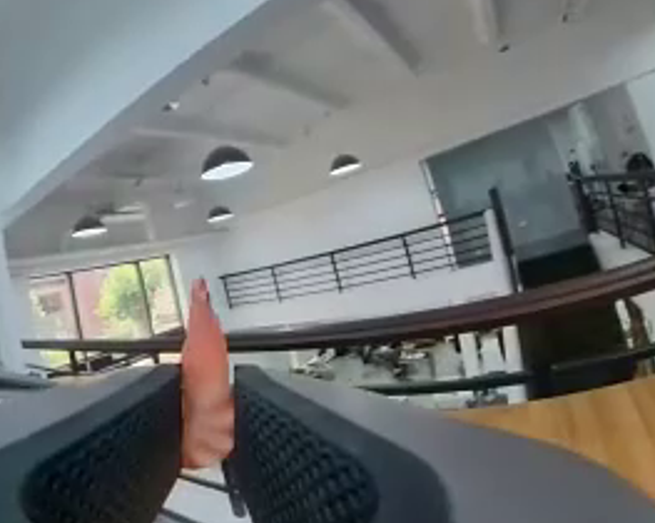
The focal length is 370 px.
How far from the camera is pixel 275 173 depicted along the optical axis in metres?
6.647

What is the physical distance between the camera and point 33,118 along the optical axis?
188.5cm

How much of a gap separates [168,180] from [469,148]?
16.135ft

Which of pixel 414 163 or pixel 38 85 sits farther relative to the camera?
pixel 414 163

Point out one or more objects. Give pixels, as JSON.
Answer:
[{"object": "shrimp", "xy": [202, 354]}]

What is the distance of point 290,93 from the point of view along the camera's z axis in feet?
15.236

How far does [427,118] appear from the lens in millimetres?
5619

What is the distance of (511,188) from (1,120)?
6.392 meters

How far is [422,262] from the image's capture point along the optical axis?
6.130 metres

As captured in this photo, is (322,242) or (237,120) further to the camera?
(322,242)

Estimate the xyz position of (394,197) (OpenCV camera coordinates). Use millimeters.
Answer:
(1093, -990, 6173)

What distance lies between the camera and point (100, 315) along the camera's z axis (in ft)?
19.281

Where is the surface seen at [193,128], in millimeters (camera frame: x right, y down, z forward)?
(-1668, -1704, 4400)

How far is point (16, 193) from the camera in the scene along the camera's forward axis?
2066 millimetres

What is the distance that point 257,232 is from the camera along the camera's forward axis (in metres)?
7.232

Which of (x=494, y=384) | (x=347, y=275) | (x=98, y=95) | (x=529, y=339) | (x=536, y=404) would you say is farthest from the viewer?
(x=347, y=275)

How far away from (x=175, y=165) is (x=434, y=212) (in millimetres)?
4222

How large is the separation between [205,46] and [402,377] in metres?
7.749
